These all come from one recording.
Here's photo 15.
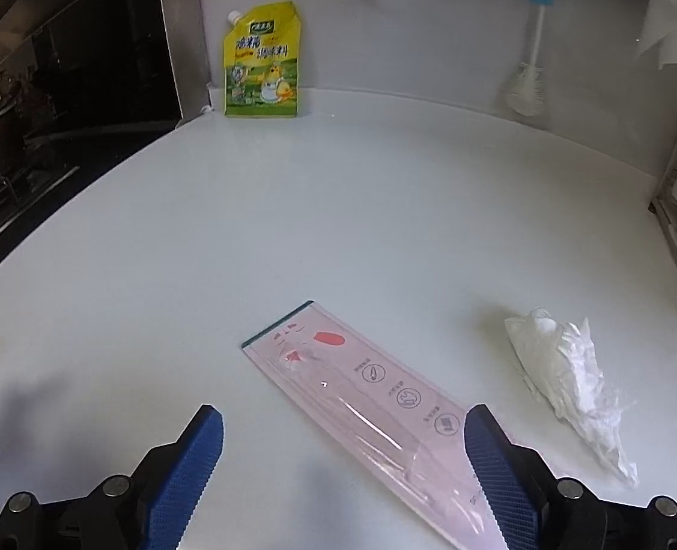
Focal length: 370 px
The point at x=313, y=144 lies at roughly 0.407 metres from the camera.
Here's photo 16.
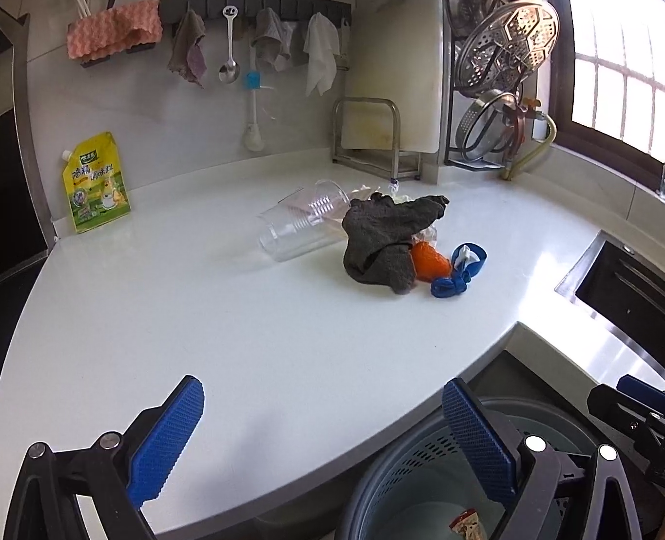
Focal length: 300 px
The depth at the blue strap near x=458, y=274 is 0.263 metres.
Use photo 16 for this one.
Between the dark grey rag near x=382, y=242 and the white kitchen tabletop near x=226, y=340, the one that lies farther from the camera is the dark grey rag.
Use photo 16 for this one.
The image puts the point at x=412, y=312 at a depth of 0.241 metres.
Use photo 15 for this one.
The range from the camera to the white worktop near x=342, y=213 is 0.297 metres.
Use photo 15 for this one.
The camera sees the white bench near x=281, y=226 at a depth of 0.286 metres.
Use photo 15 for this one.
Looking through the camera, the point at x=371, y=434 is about 0.162 metres away.
